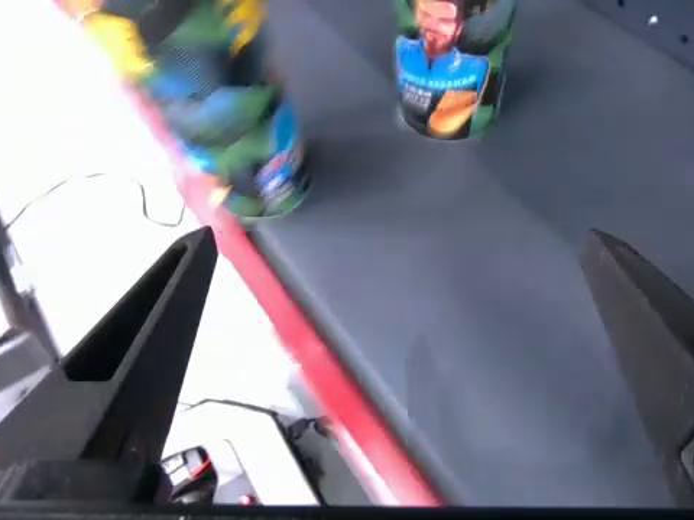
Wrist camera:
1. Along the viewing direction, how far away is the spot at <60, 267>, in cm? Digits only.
142.5
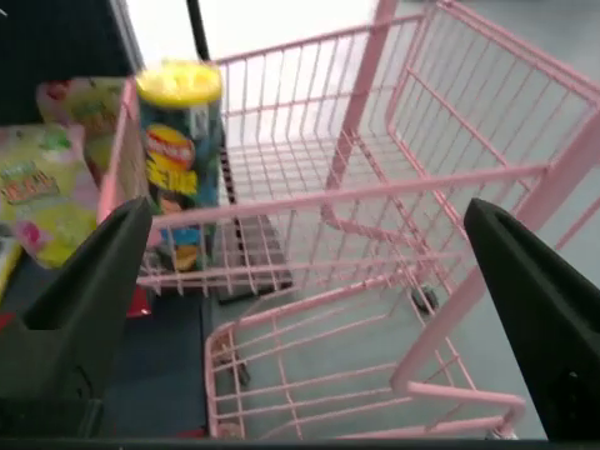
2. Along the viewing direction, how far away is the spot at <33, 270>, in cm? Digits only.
57.3
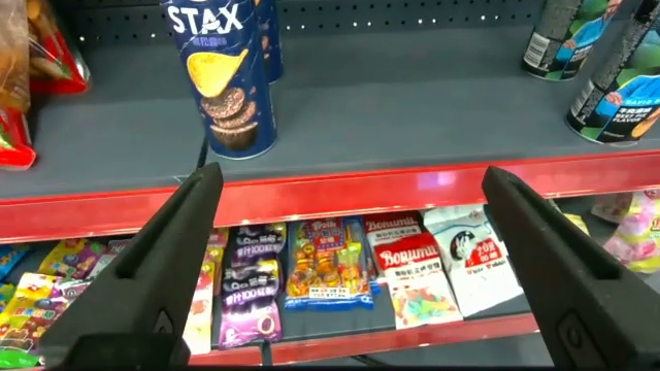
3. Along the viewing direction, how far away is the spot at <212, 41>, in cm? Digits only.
23.4
